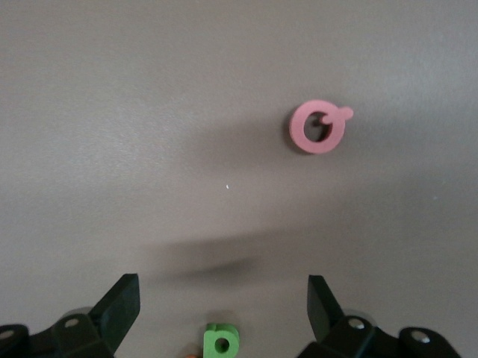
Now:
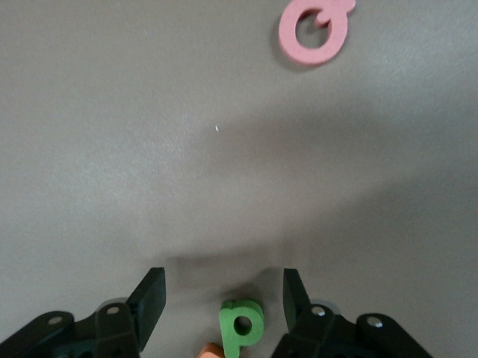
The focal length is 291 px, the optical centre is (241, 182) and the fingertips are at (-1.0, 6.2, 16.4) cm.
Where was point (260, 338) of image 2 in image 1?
[234, 357]
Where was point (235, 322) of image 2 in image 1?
[216, 342]
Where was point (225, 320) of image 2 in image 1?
[208, 339]
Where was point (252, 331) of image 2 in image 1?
[228, 350]
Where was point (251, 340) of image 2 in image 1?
[227, 357]
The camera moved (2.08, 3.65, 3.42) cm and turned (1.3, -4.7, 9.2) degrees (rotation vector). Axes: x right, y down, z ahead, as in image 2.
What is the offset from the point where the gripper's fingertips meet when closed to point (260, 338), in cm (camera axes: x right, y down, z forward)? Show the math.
Same point in image 1: (234, 357)
Lens distortion: small
Corrected for the turn = (234, 357) rotated by (-1.3, 4.7, -9.2) degrees = (287, 364)
Shift in x = 287 - 260 = 27 px
Pixels from centre = 287 - 241 = 46 px
Depth = (focal length × move right - pixels from centre × move ahead) / shift = (291 × 2.08 - 46 × 3.42) / 27 = (605.28 - 157.32) / 27 = 447.96 / 27 = 16.6 cm
Right of the camera ≈ 1.1 cm
Down from the camera ≈ 9.1 cm
Offset = (right, down, depth) - fingertips = (1.1, 9.1, 16.6) - (-1.0, 6.2, 16.4) = (2.1, 2.9, 0.2) cm
Would closing now pinch that exact spot? no
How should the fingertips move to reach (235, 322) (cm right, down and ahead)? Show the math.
Same point in image 1: (216, 342)
Lens distortion: small
Corrected for the turn = (216, 342) rotated by (-1.3, 4.7, -9.2) degrees = (266, 351)
Shift in x = 266 - 235 = 31 px
Pixels from centre = 266 - 241 = 25 px
Depth = (focal length × move right - pixels from centre × move ahead) / shift = (291 × 2.08 - 25 × 3.42) / 31 = (605.28 - 85.5) / 31 = 519.78 / 31 = 16.8 cm
Right of the camera = (x - centre x) × depth / focal length = (235 - 241) × 16.8 / 291 = -0.3 cm
Down from the camera = (y - centre y) × depth / focal length = (322 - 182) × 16.8 / 291 = 8.1 cm
Offset = (right, down, depth) - fingertips = (-0.3, 8.1, 16.8) - (-1.0, 6.2, 16.4) = (0.7, 1.9, 0.4) cm
Would closing now pinch that exact spot? no
